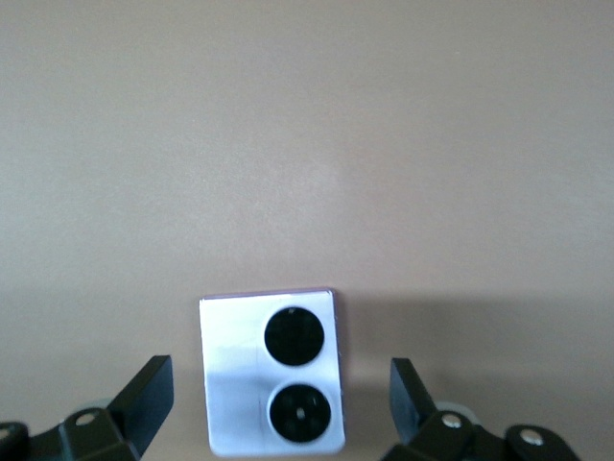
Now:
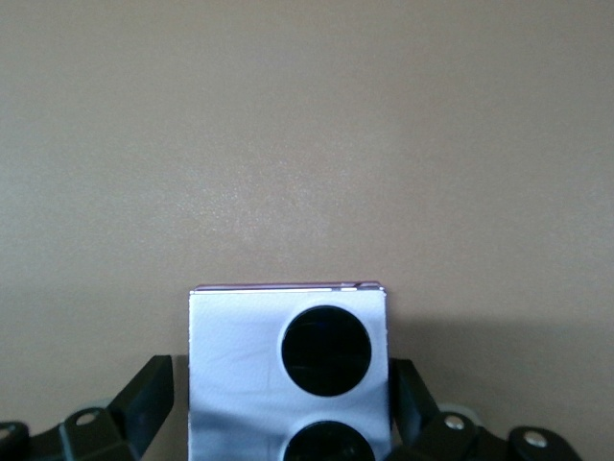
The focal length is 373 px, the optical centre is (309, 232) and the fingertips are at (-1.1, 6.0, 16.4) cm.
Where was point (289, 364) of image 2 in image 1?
[269, 347]
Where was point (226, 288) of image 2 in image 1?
[225, 296]
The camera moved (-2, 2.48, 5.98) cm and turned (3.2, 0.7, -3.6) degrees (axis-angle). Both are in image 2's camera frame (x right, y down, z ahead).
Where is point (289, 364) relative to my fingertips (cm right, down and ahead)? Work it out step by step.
In image 1: (269, 347)
Lens distortion: small
Without the rotation = (269, 347) rotated by (-3.2, -0.7, 3.6) degrees = (256, 367)
Parallax in x = 256 - 289 = -33 px
Pixels from centre = 256 - 309 = -53 px
Depth = (focal length * move right - pixels from centre * move ahead) / parallax = (373 * (-2) - (-53) * 5.98) / (-33) = (-746 - (-316.94)) / (-33) = -429.06 / (-33) = 13.0 cm
Right of the camera = (x - centre x) * depth / focal length = (289 - 309) * 13.0 / 373 = -0.7 cm
Down from the camera = (y - centre y) * depth / focal length = (364 - 232) * 13.0 / 373 = 4.6 cm
From the fingertips = (right, down, depth) - fingertips = (-0.7, 4.6, 13.0) - (-1.1, 6.0, 16.4) = (0.4, -1.4, -3.4) cm
Is that point where the fingertips would close? maybe
